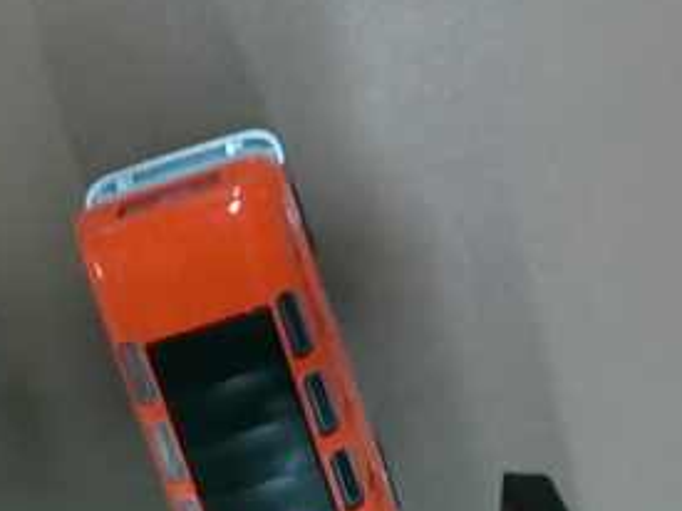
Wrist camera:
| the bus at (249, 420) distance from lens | 21 cm |
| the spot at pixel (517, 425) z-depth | 27 cm |
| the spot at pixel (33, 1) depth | 23 cm |
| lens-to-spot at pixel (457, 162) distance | 25 cm |
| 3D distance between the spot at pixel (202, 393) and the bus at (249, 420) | 1 cm |
